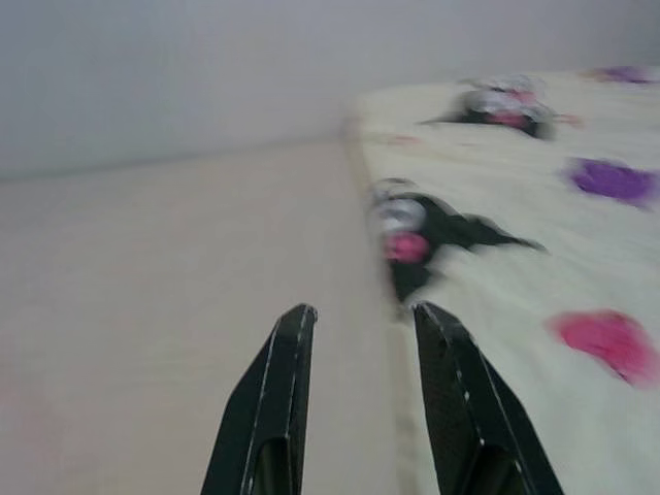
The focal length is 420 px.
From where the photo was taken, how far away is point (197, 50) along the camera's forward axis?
86.2 centimetres

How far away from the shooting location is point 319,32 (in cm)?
85.7

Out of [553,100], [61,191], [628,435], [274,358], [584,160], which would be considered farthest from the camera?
[61,191]

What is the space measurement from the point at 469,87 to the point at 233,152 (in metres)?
0.530

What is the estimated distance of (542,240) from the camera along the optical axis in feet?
1.537

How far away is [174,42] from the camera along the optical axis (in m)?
0.854

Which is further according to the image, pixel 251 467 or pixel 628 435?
pixel 628 435

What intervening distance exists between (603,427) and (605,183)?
0.376 m

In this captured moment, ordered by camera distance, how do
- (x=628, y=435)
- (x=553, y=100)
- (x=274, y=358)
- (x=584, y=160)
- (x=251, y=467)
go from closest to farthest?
(x=251, y=467), (x=274, y=358), (x=628, y=435), (x=584, y=160), (x=553, y=100)

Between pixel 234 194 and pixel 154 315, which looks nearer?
pixel 154 315

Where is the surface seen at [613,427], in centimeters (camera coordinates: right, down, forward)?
(19.6, 12.6, 29.3)

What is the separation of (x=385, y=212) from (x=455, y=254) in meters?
0.140

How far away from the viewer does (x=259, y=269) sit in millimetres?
577

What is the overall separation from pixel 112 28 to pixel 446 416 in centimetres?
99.6

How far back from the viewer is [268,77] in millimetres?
894

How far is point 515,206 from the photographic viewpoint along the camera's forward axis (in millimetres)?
531

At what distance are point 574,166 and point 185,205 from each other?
649 mm

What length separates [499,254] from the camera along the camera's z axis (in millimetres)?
452

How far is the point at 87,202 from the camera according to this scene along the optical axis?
84.9 cm

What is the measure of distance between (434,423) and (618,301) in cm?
36.6

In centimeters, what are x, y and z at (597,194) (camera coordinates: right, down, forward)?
(33.9, -6.7, 53.6)

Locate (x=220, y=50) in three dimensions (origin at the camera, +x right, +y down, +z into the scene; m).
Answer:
(-0.227, -0.403, 0.864)

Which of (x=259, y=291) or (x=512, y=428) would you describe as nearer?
(x=512, y=428)
